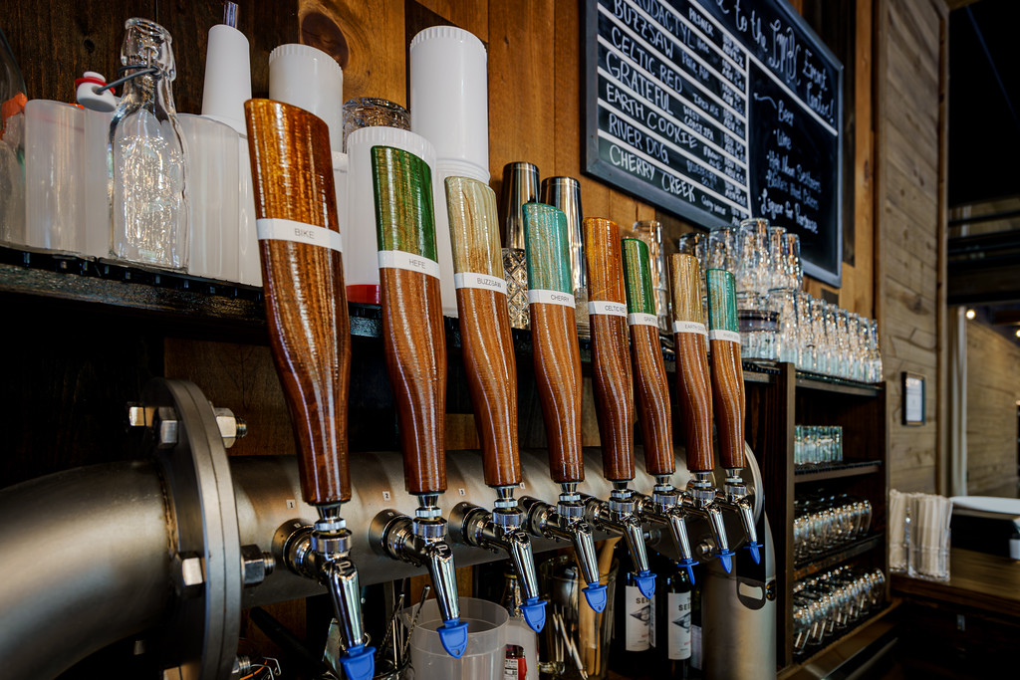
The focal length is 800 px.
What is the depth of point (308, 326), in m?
0.53
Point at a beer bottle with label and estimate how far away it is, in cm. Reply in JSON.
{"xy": [632, 623], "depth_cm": 107.6}
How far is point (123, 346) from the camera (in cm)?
72.3
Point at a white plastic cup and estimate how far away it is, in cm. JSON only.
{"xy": [366, 205], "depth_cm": 68.9}
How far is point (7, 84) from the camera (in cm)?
58.9
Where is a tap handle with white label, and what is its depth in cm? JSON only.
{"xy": [303, 289], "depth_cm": 52.7}
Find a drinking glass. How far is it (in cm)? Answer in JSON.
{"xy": [776, 258], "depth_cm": 150.6}
